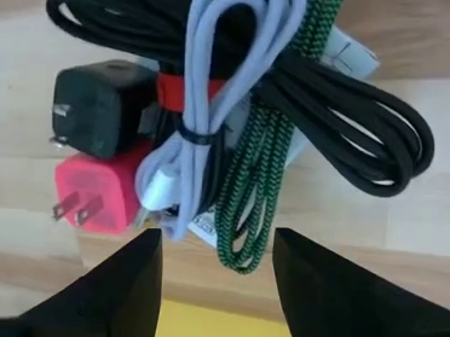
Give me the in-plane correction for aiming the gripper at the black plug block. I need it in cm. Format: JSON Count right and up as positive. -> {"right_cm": -4.1, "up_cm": 3.6}
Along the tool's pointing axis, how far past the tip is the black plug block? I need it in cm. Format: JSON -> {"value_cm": 5.3}
